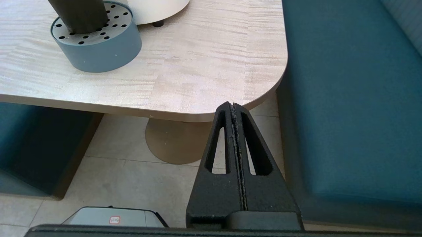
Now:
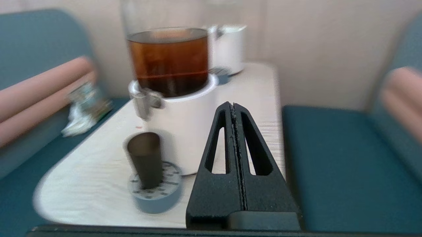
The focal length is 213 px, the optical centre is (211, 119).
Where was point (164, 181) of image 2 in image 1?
[109, 25]
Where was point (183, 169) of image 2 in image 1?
[140, 16]
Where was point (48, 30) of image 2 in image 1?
out of view
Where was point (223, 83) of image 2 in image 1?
out of view
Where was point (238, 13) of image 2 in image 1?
out of view
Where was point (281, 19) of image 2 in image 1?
out of view
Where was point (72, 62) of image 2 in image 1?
out of view
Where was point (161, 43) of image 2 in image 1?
out of view
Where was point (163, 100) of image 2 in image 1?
out of view
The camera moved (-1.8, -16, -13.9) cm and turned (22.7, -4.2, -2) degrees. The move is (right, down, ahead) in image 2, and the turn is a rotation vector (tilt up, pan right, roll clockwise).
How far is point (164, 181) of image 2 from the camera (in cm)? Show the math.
In image 1: (109, 25)
Lens distortion: small
With the camera's turn undone = (109, 25) rotated by (-22.7, 4.2, 2) degrees = (137, 113)
Disparity in y = 113 − 181 = -68 px
Pixels from centre = 113 − 119 = -6 px
Depth = (focal length × move down − pixels from centre × move ahead) / disparity = (213 × (-16) − (-6) × (-13.9)) / (-68) = (-3408 − 83.4) / (-68) = -3491.4 / (-68) = 51.3 cm
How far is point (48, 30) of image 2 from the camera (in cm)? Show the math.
In image 1: out of view, so can't triangulate
Depth by eye ≈ 122.4 cm
